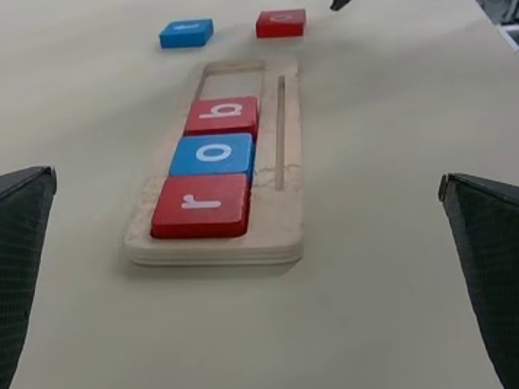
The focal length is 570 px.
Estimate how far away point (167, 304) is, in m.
0.175
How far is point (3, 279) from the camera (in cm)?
7.7
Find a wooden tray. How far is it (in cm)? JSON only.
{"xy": [272, 240], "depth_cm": 18.4}
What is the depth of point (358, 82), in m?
0.292
